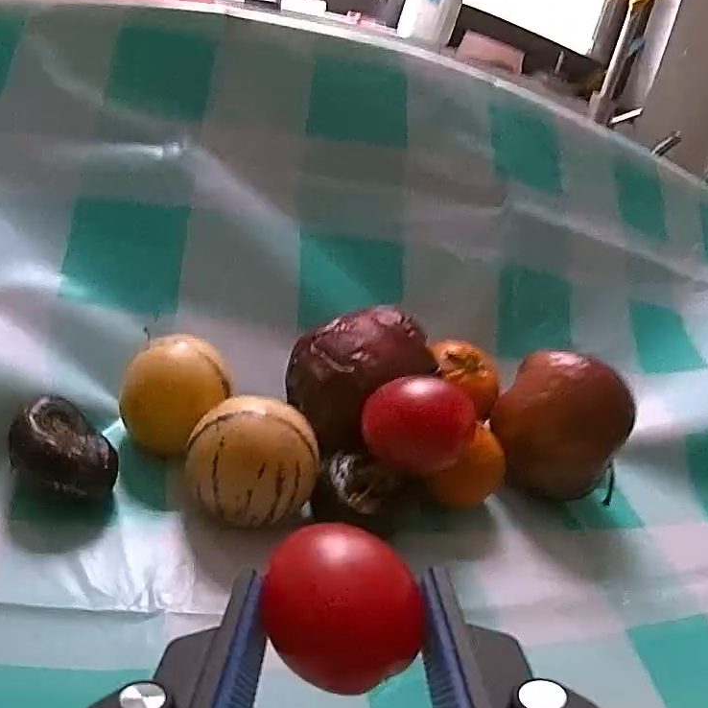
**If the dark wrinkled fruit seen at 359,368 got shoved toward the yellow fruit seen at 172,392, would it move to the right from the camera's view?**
no

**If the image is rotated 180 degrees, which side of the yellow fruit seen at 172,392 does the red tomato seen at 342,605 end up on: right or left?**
left

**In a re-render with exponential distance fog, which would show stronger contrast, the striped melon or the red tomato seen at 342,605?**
the red tomato

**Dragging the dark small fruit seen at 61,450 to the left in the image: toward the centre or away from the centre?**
away from the centre

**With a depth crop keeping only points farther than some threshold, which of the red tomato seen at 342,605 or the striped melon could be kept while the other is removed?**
the striped melon

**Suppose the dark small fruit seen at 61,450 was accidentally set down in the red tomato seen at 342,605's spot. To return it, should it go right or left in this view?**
left

